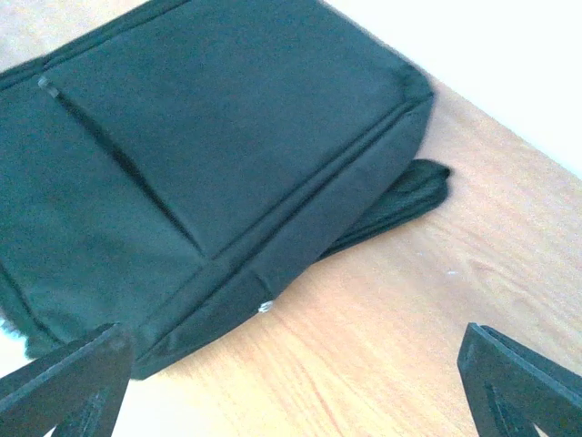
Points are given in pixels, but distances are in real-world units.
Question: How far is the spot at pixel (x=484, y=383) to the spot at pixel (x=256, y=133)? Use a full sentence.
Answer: Going straight from the spot at pixel (x=484, y=383) to the spot at pixel (x=256, y=133) covers 257 mm.

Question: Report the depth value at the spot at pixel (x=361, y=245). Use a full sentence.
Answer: The camera sees the spot at pixel (x=361, y=245) at a depth of 365 mm.

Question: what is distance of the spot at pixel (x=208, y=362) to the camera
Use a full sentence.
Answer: The distance between the lens and the spot at pixel (x=208, y=362) is 308 mm.

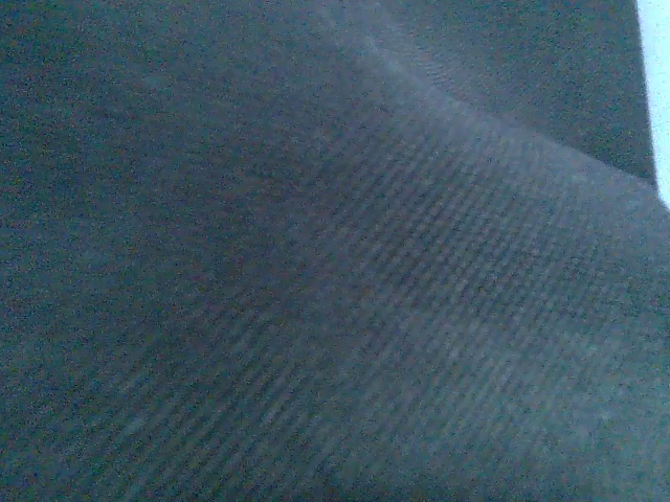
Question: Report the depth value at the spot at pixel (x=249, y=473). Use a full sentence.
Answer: The camera sees the spot at pixel (x=249, y=473) at a depth of 51 mm.

